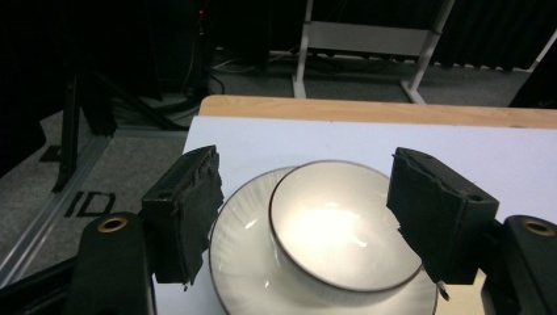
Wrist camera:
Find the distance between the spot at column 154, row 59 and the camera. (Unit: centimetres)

123.6 cm

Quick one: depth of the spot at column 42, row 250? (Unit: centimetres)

88.4 cm

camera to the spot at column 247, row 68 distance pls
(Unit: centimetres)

188.1 cm

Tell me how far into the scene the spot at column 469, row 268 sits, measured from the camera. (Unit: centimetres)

7.2 cm

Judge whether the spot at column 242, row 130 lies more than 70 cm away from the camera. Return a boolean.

false

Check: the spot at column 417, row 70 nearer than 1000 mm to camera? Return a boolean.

false

